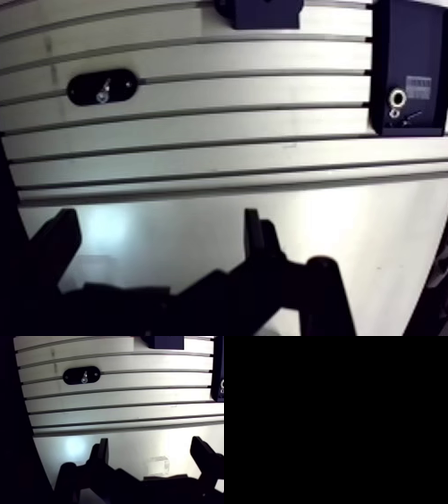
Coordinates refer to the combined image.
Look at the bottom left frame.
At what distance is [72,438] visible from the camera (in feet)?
1.749

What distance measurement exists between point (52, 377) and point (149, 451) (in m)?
0.385

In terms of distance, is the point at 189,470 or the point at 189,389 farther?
the point at 189,470

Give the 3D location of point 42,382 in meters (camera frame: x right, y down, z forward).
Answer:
(-0.205, -0.111, 0.466)

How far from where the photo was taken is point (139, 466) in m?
0.588

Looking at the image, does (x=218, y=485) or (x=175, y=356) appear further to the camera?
(x=218, y=485)

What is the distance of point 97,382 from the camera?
46.9cm

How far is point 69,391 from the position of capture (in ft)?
1.573

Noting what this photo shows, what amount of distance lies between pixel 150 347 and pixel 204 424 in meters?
0.316

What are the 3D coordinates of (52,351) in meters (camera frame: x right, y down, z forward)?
(-0.166, -0.191, 0.428)

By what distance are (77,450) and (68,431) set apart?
0.071m

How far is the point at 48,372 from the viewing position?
45.5 centimetres

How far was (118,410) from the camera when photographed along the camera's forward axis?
0.505 metres

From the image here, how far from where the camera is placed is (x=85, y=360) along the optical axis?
44.2cm

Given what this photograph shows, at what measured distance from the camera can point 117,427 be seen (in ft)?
1.738

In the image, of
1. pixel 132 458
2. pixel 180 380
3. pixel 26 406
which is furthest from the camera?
pixel 132 458

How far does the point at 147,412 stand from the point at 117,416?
0.092m
